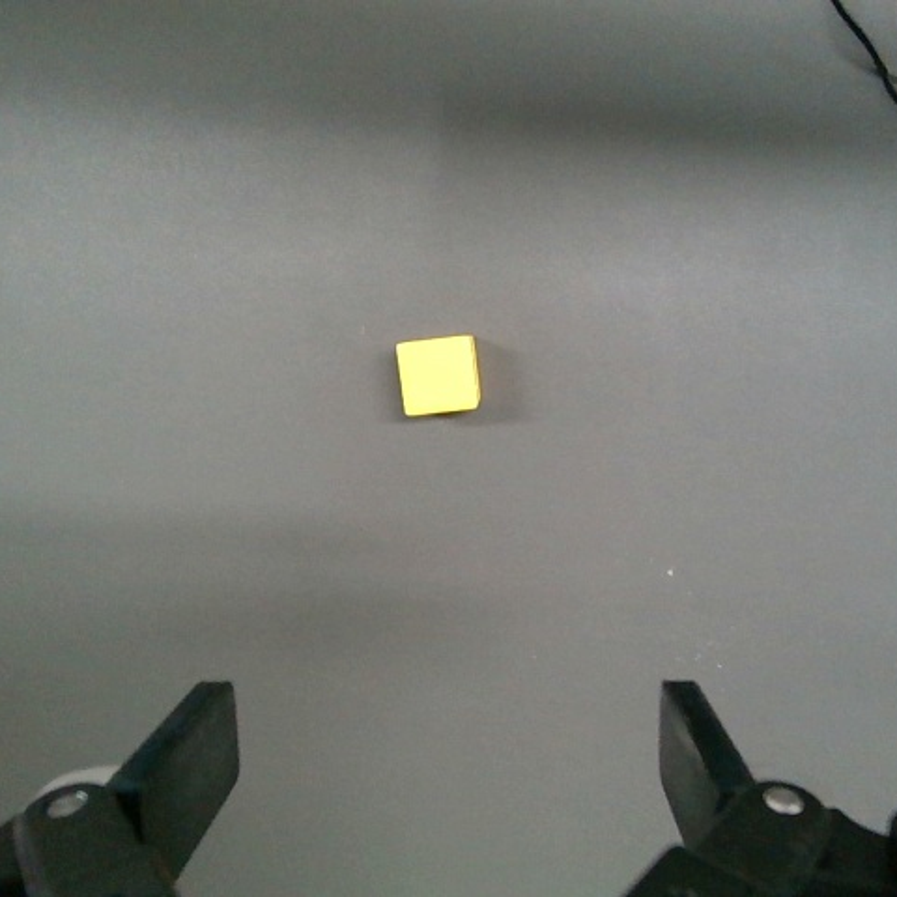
What's the camera depth reading for the block? Report lengths in centimeters. Answer in a sentence.
It's roughly 48.9 centimetres from the lens.
How wide do my fingers need to spread to hold the block? Report lengths in centimeters. Tell me briefly.
5.5 centimetres wide.
